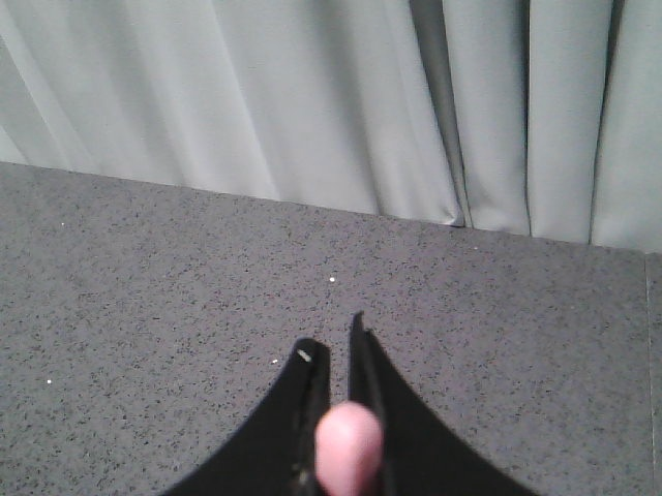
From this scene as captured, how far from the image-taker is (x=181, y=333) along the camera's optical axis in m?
0.429

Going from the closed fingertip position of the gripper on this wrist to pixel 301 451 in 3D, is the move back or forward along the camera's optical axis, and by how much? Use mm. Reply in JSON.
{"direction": "back", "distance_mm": 46}

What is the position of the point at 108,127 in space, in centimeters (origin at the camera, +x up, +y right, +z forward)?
(12.8, -25.9, 60.5)

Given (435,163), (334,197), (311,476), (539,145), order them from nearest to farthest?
(311,476), (539,145), (435,163), (334,197)

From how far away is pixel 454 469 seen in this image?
65mm

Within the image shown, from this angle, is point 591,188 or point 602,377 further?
point 591,188

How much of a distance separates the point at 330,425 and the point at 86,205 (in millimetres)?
609

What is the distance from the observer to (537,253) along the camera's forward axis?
0.446 metres

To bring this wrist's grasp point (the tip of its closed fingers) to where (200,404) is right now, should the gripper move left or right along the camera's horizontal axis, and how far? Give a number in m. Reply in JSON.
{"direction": "left", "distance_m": 0.095}

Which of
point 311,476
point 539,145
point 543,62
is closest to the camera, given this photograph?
point 311,476

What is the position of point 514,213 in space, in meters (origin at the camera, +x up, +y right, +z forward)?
(0.020, 0.168, 0.459)

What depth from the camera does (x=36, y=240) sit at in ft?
1.864

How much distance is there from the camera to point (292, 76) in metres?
0.458

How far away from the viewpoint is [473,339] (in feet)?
1.257

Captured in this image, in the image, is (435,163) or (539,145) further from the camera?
(435,163)

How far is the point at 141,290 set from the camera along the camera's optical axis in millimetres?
478

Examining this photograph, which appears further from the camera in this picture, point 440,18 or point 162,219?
point 162,219

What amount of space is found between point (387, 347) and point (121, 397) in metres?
0.203

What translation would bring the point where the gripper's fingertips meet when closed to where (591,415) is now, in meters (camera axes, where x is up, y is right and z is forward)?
(-0.082, 0.164, 0.208)

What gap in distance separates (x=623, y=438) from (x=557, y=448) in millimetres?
40

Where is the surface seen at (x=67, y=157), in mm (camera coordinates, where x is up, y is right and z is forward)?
(104, -343, 678)

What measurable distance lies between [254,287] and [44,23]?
361 mm

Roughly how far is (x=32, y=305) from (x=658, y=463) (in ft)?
1.668

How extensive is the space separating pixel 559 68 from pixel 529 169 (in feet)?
0.294

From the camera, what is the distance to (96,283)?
495 mm

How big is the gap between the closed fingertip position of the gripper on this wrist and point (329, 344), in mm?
286

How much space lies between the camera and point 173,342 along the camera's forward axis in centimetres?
42.2
